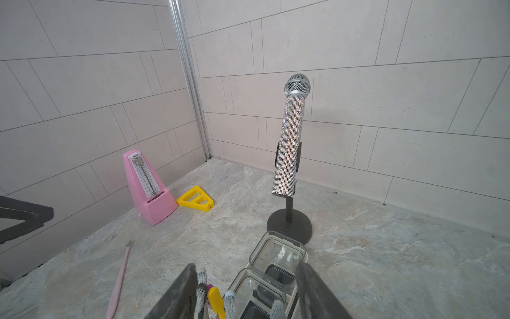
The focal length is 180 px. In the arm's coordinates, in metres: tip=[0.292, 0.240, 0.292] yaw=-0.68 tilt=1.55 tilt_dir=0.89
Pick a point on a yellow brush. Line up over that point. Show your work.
Yellow brush: pixel (213, 295)
Going straight down, the gripper lands: below the picture
Gap right in the picture: about -0.047 m
Gap up in the picture: about 0.043 m
Picture right, in the arm's axes = (cos(yaw), sin(yaw)) = (cos(-0.68), sin(-0.68)) = (0.778, -0.629)
Picture up, in the arm's axes = (-sin(yaw), cos(yaw)) = (0.629, 0.778)
Move = gap right * picture right + gap up * picture up = -0.047 * (0.778, -0.629) + 0.043 * (0.629, 0.778) = (-0.010, 0.063) m
New position = tip + move = (0.292, 0.240) + (-0.010, 0.063) = (0.282, 0.303) m
Length of the move = sqrt((-0.010)^2 + 0.063^2) = 0.064 m
Already lined up (within 0.02 m)? 0.064 >= 0.02, so no
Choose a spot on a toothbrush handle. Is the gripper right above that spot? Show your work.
Toothbrush handle: pixel (114, 299)
Going straight down, the gripper lands: below the picture
Gap right in the picture: about -0.320 m
Gap up in the picture: about 0.151 m
Picture right, in the arm's axes = (cos(yaw), sin(yaw)) = (cos(-0.68), sin(-0.68)) = (0.778, -0.629)
Picture up, in the arm's axes = (-sin(yaw), cos(yaw)) = (0.629, 0.778)
Move = gap right * picture right + gap up * picture up = -0.320 * (0.778, -0.629) + 0.151 * (0.629, 0.778) = (-0.154, 0.319) m
New position = tip + move = (0.292, 0.240) + (-0.154, 0.319) = (0.138, 0.559) m
Length of the move = sqrt((-0.154)^2 + 0.319^2) = 0.354 m
Lined up (within 0.02 m)? 0.354 >= 0.02, so no
